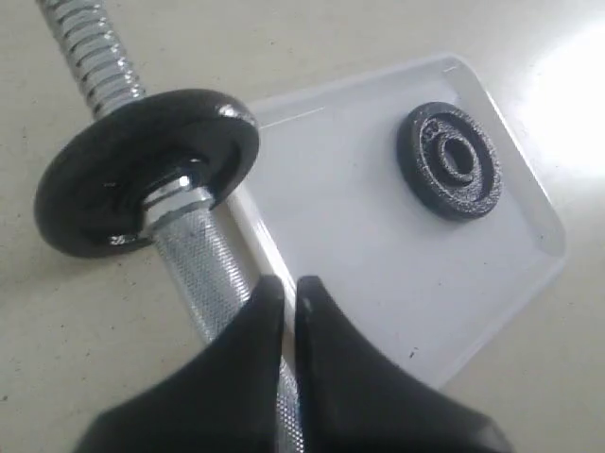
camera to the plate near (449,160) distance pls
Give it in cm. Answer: Roughly 33.4 cm.
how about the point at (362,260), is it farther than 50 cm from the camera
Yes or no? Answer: No.
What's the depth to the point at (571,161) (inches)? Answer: Roughly 16.1 in.
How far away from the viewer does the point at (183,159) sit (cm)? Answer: Roughly 15.8 cm.
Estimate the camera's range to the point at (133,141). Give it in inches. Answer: Roughly 5.4 in.
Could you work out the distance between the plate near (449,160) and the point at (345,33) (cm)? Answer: Roughly 11.9 cm.
